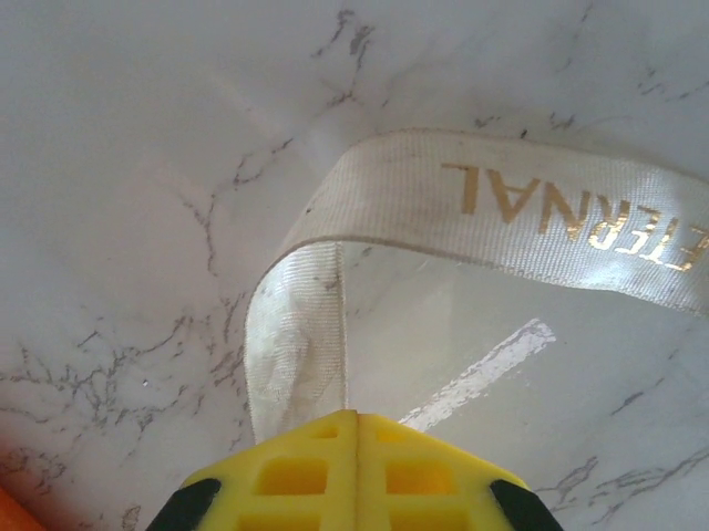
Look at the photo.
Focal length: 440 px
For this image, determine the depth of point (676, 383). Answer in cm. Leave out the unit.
9.9
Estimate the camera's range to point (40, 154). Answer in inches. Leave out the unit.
3.7
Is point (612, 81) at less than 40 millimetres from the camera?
no
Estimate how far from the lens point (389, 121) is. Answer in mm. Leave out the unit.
84
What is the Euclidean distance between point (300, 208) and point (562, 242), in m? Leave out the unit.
0.051
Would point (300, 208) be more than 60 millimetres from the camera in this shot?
yes
